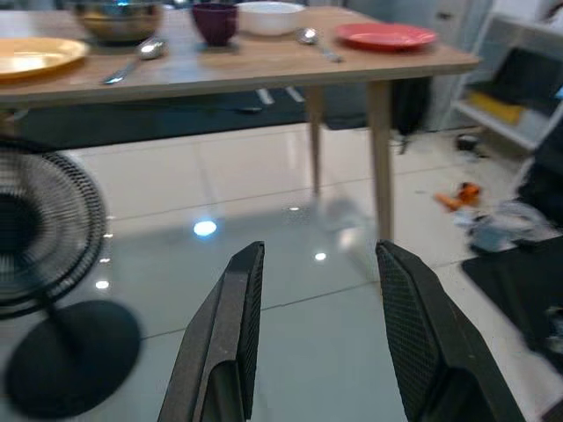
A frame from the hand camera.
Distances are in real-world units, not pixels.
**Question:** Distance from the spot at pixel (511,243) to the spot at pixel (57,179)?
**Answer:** Approx. 133.2 cm.

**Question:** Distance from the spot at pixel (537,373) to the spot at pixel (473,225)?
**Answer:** Approx. 54.0 cm.

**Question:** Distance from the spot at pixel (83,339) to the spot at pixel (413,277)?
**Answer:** Approx. 101.4 cm.

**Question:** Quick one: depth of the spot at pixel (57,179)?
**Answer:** Approx. 62.8 cm.

